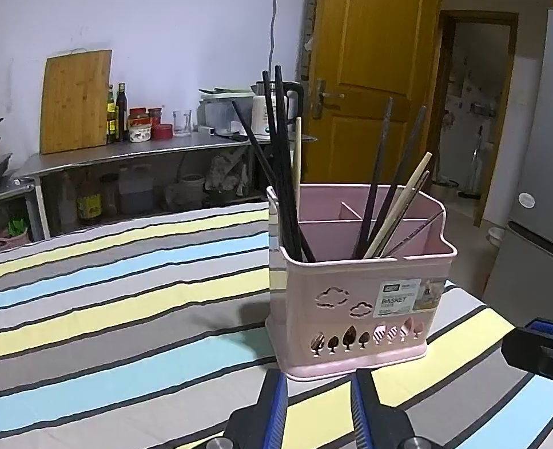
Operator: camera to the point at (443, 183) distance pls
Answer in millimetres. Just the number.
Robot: 3439
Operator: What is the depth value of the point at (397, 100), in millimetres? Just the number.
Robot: 1761
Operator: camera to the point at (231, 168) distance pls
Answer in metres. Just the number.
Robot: 1.633
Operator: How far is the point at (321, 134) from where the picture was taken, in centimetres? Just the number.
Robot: 160.7
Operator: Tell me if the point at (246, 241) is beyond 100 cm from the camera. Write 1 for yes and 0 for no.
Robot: 0
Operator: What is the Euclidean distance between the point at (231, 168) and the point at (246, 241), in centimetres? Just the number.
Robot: 115.4
